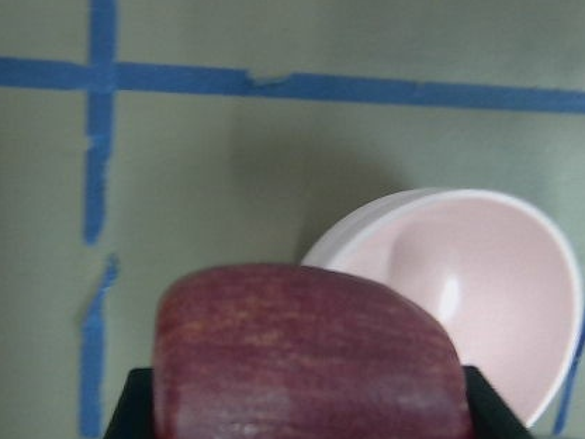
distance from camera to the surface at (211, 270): 15.0 centimetres.
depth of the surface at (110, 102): 23.9 centimetres.
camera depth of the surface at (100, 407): 27.3 centimetres.
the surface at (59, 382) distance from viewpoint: 26.4 centimetres.
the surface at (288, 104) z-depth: 26.1 centimetres.
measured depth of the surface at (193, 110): 25.0 centimetres.
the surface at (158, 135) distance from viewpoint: 24.8 centimetres.
